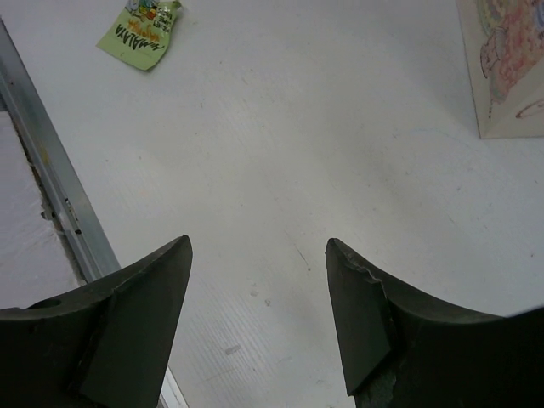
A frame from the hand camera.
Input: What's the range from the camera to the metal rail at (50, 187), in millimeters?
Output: The metal rail at (50, 187) sits about 364 millimeters away.
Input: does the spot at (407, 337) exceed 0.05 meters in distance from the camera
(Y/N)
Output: Y
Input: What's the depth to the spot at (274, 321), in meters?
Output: I'd estimate 0.296 meters.
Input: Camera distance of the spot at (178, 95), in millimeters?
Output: About 368 millimeters.
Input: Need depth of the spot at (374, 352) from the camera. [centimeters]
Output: 8.1 centimeters, roughly.
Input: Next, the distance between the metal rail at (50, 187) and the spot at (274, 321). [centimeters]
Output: 28.5 centimeters or so.
